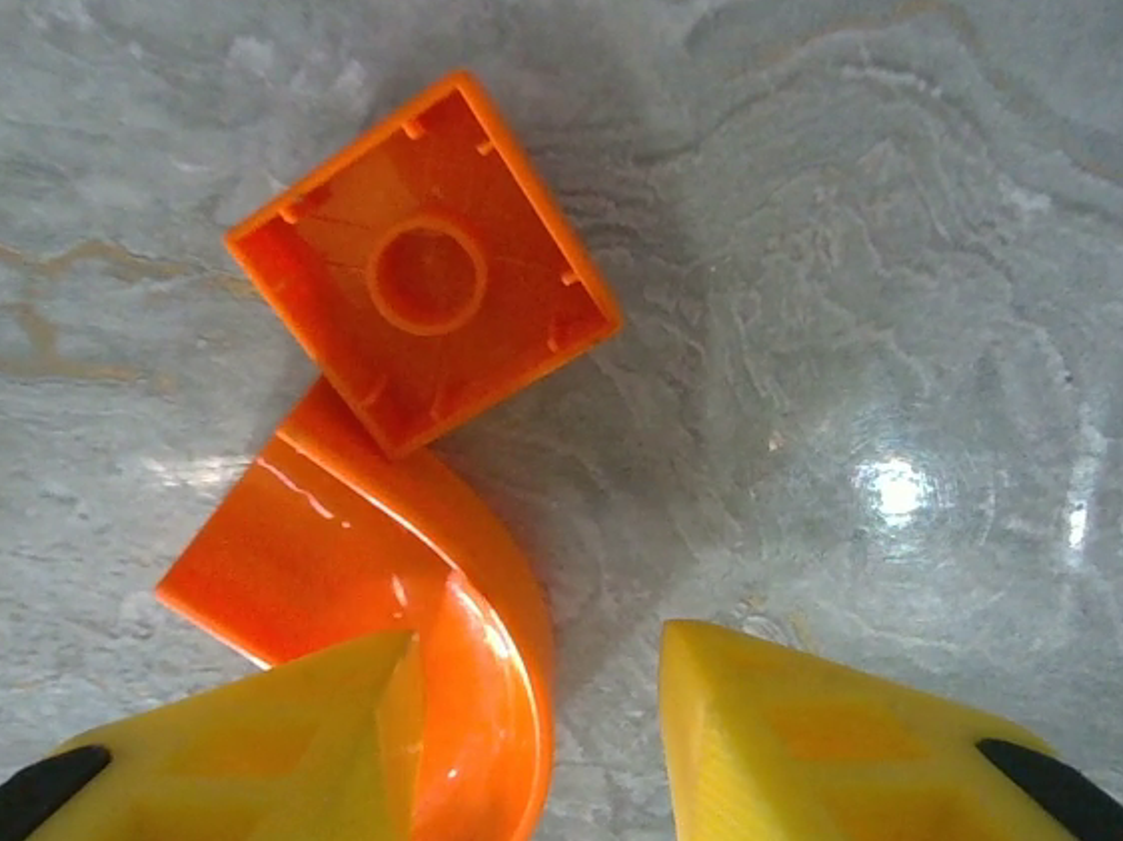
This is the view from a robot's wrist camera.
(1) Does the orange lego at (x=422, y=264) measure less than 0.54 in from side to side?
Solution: no
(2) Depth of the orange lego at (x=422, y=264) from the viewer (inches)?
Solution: 3.6 in
